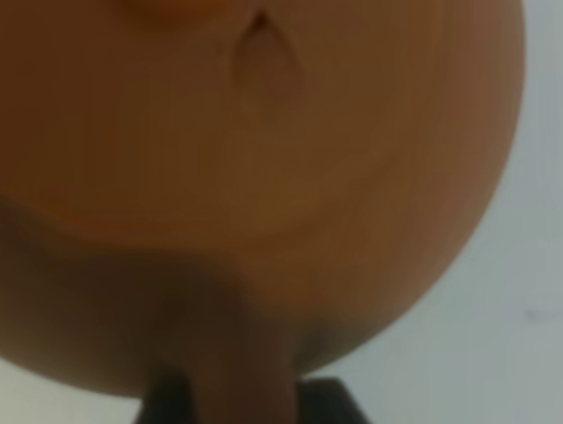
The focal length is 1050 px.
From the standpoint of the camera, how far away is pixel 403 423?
0.381 metres

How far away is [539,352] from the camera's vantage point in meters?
0.380

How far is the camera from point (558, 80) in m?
0.328

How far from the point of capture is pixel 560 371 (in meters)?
0.387

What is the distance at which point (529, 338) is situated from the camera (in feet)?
1.233

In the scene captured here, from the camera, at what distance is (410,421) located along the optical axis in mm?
381

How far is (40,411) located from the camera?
0.321 m
